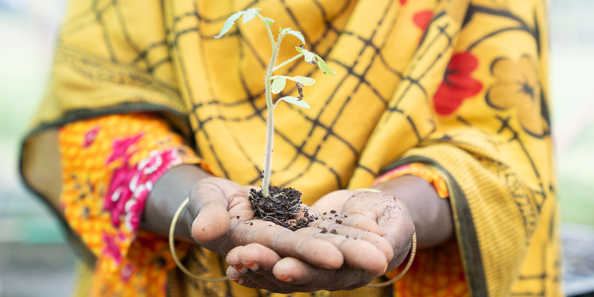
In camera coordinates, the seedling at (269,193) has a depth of 13.1 in.
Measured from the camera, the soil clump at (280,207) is 12.5 in away.
